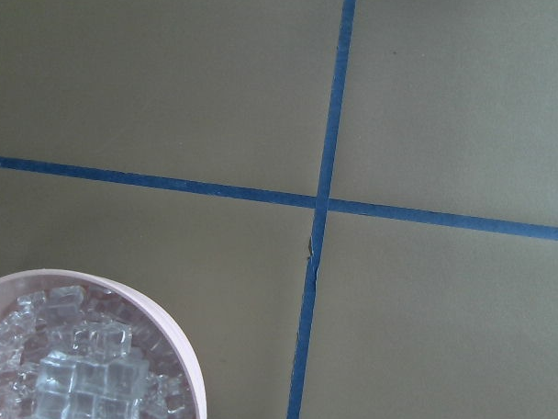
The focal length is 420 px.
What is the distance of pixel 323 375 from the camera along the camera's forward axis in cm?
34.5

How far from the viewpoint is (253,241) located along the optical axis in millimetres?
356

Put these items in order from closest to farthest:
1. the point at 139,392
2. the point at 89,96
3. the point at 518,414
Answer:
the point at 139,392, the point at 518,414, the point at 89,96

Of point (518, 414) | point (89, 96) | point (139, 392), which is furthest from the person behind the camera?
point (89, 96)

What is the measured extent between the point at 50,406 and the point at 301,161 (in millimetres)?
262

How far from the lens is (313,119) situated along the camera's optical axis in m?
0.357

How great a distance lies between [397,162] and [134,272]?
24.1 cm

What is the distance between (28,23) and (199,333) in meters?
0.320

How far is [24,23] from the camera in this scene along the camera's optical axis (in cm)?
38.8

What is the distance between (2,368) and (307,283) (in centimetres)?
24.2

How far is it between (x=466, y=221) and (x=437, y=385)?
5.20 inches

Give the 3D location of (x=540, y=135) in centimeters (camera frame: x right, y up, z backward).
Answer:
(21.0, 6.0, -33.9)

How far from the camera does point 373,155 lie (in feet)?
1.152

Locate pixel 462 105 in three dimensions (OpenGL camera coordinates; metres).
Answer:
(0.150, 0.085, -0.346)

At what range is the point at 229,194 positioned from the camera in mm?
361

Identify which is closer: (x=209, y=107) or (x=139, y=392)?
(x=139, y=392)

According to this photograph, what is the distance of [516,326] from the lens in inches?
13.13

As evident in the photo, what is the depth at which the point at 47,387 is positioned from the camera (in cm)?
30.4

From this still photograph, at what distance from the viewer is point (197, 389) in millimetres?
268

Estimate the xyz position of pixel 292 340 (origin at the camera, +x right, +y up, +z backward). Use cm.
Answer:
(1.1, -10.7, -34.9)

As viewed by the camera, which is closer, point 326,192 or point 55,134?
point 326,192

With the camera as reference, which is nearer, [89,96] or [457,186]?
[457,186]

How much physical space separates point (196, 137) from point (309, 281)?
15.6cm
